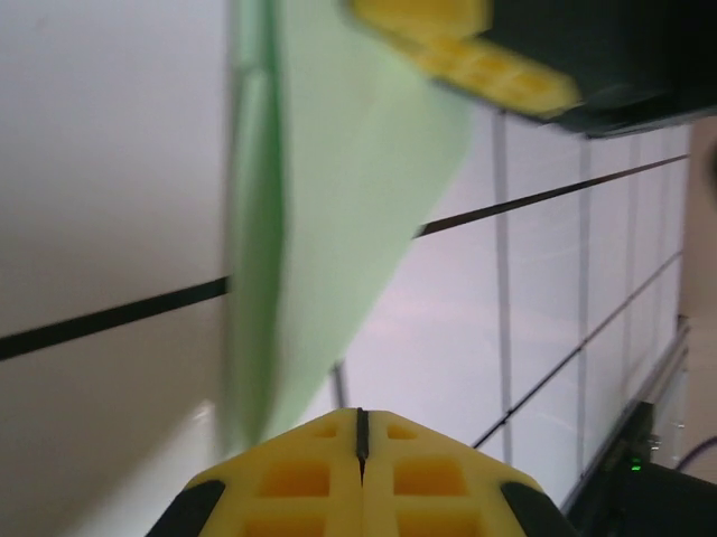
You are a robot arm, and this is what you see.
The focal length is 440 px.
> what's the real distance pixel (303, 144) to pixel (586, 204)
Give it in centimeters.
About 21.0 centimeters apart.
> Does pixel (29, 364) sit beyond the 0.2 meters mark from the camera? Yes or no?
no
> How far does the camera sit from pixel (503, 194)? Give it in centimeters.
The depth is 18.9 centimeters.
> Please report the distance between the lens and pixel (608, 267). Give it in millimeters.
The depth is 301 millimeters.
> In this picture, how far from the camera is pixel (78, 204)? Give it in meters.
That's 0.080 meters.
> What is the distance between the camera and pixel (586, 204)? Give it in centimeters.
It's about 26.0 centimeters away.
